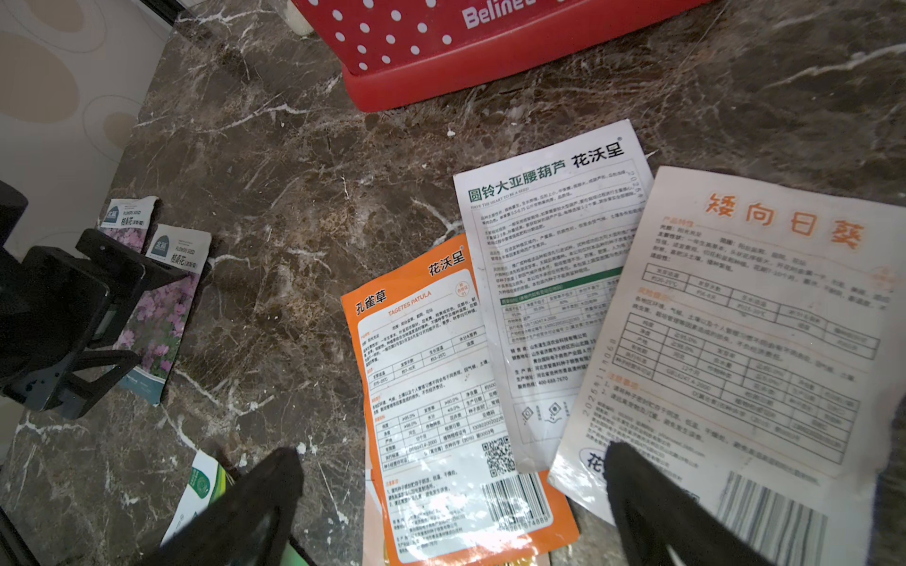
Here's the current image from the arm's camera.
Up or down in image to aim the fingers at the orange-backed packet @ (467,511) ... Down
jaw tips to the orange-backed packet @ (467,511) forward along the tool axis ... 1.5 in
